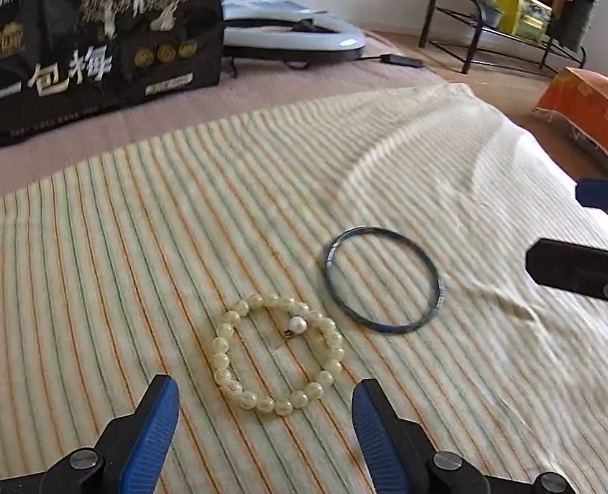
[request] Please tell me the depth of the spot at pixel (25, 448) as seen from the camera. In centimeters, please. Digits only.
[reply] 11.4
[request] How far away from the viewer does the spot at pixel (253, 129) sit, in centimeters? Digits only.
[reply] 29.2
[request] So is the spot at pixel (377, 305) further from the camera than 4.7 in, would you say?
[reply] yes
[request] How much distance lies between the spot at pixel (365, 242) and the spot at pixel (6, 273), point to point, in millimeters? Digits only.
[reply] 212
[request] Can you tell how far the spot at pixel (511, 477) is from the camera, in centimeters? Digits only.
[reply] 14.3
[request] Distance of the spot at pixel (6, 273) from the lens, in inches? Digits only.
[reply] 6.7
